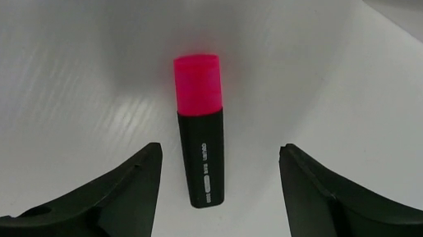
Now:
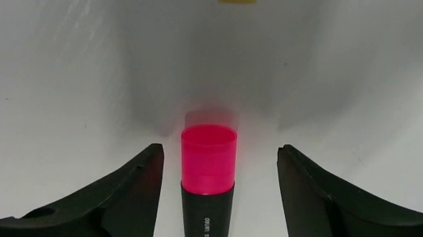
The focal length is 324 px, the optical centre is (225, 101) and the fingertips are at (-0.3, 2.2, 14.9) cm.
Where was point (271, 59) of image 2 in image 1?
out of view
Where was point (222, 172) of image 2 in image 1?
[212, 91]
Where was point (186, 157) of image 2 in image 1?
[179, 79]
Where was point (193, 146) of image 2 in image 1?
[184, 66]
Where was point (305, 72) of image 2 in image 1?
[264, 0]
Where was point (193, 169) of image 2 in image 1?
[186, 91]
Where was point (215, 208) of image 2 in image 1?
[209, 131]
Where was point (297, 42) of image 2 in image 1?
out of view
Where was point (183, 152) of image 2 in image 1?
[176, 75]
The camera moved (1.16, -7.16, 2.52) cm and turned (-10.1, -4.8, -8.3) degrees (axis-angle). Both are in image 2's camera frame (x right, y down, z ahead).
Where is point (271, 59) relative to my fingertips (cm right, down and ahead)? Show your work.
In image 1: out of view, so can't triangulate
Depth by eye ≈ 14.0 cm
Right of the camera = (x − centre x) × depth / focal length = (271 − 225) × 14.0 / 324 = 2.0 cm
Down from the camera = (y − centre y) × depth / focal length = (59 − 101) × 14.0 / 324 = -1.8 cm
Offset = (right, down, depth) − fingertips = (2.0, -1.8, 14.0) − (-0.3, 2.2, 14.9) = (2.3, -4.0, -0.9) cm
Would the fingertips close on that exact spot? no
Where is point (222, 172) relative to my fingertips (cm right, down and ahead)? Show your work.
In image 1: (212, 91)
Lens distortion: small
Corrected for the turn = (212, 91) rotated by (10.1, 4.8, 8.3) degrees = (245, 33)
Shift in y = 33 − 172 = -139 px
Pixels from centre = 33 − 101 = -68 px
Depth = (focal length × move down − pixels from centre × move ahead) / shift = (324 × (-7.16) − (-68) × 2.52) / (-139) = (-2319.84 − (-171.36)) / (-139) = -2148.48 / (-139) = 15.5 cm
Right of the camera = (x − centre x) × depth / focal length = (222 − 225) × 15.5 / 324 = -0.1 cm
Down from the camera = (y − centre y) × depth / focal length = (172 − 101) × 15.5 / 324 = 3.4 cm
Offset = (right, down, depth) − fingertips = (-0.1, 3.4, 15.5) − (-0.3, 2.2, 14.9) = (0.2, 1.2, 0.6) cm
Would the fingertips close on that exact spot? maybe
